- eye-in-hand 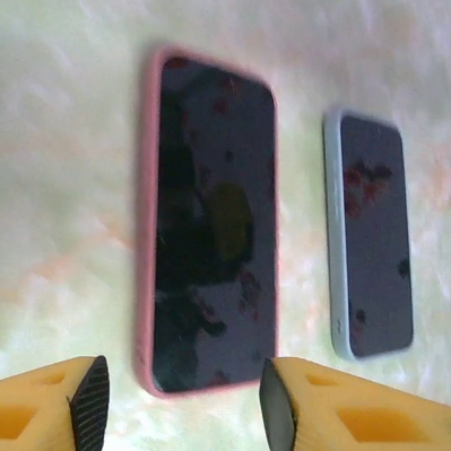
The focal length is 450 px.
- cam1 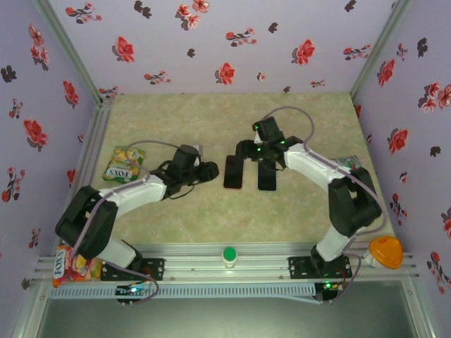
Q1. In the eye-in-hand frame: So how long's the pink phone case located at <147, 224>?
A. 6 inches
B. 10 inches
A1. A

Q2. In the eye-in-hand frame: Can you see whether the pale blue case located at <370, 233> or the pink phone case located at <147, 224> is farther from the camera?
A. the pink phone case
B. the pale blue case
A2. B

